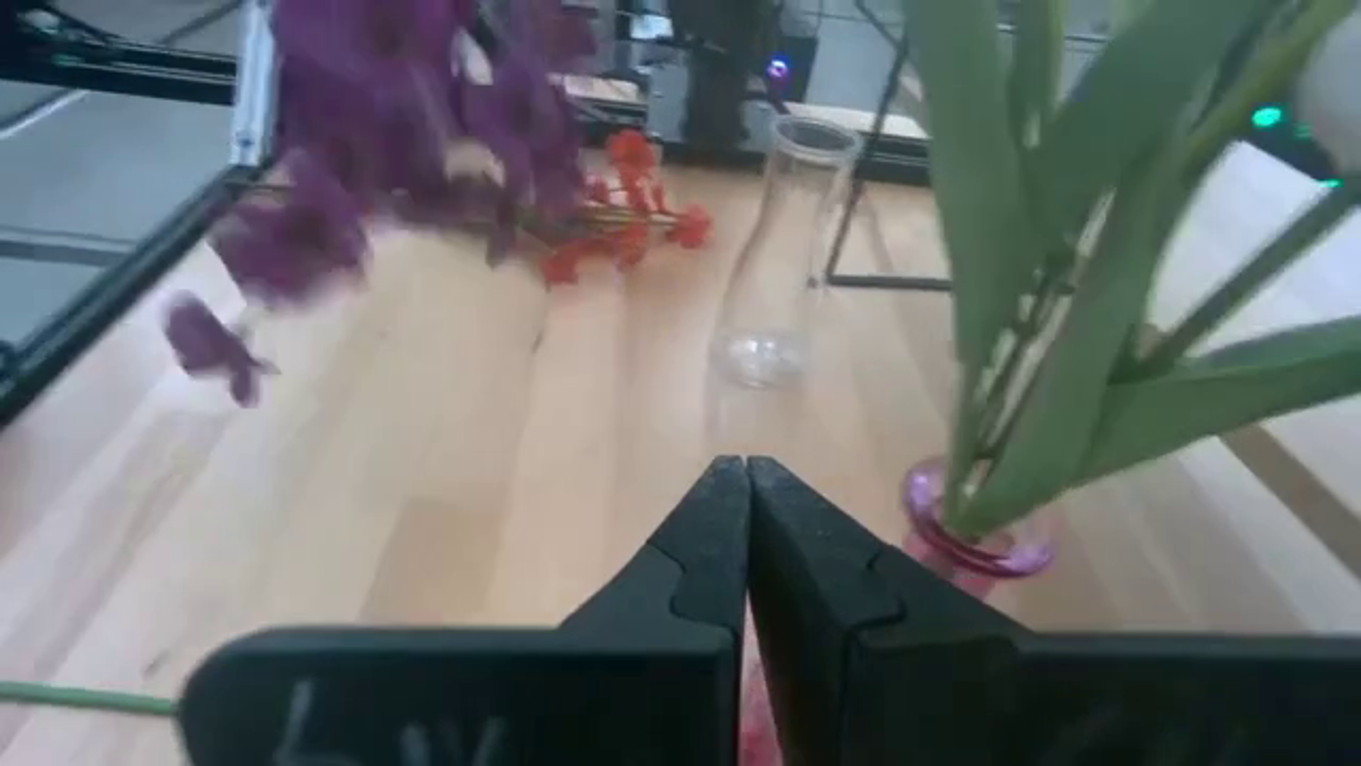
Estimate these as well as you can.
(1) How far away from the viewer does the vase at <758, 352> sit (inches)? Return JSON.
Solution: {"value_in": 17.0}
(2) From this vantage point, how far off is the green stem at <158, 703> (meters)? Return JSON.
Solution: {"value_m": 0.234}
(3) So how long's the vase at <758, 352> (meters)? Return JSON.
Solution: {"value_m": 0.152}
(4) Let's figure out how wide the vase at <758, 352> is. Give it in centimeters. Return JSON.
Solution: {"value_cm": 4.6}
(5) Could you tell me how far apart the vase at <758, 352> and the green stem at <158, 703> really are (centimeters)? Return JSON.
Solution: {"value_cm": 32.8}
